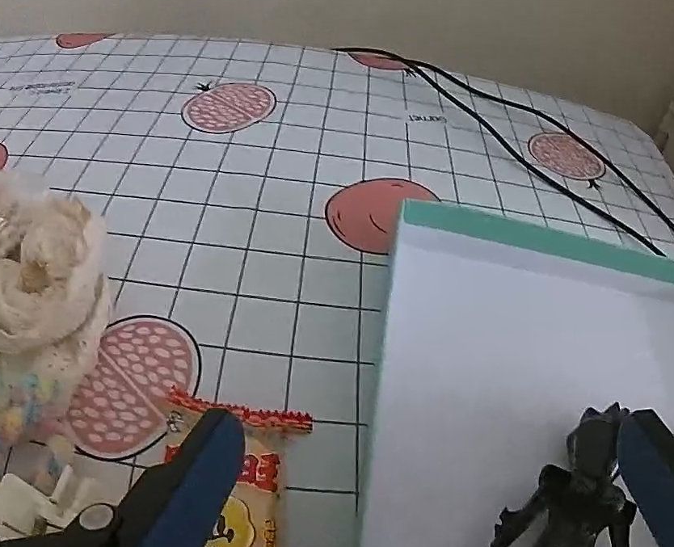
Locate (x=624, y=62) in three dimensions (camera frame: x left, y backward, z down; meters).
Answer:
(-0.306, -0.445, -0.238)

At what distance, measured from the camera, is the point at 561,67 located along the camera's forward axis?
18.36 inches

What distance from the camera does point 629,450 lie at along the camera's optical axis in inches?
3.47

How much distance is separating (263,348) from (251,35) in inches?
15.57

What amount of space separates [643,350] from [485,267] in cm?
10.0

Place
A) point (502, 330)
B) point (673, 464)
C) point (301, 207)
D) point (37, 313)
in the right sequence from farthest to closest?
point (301, 207)
point (502, 330)
point (37, 313)
point (673, 464)

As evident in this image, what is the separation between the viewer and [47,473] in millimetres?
137

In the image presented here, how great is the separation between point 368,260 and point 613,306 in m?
0.140

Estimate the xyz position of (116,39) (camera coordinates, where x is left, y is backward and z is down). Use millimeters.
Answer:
(215, -396, -214)

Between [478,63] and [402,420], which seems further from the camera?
[478,63]

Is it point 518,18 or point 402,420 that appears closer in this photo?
point 402,420

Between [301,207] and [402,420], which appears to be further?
[301,207]

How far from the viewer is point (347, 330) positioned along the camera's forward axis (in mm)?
225

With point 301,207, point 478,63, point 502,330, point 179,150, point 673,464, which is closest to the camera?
point 673,464

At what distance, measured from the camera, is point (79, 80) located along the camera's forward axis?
34.5 centimetres

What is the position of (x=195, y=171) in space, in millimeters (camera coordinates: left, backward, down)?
(85, -284, -60)

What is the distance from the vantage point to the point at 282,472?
0.586 feet

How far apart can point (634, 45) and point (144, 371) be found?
1.781 ft

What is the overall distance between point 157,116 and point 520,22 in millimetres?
363

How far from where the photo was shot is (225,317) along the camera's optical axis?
0.727 feet

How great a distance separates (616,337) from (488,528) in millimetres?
131

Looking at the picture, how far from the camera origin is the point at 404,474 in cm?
17.9

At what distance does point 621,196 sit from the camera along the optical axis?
1.072ft
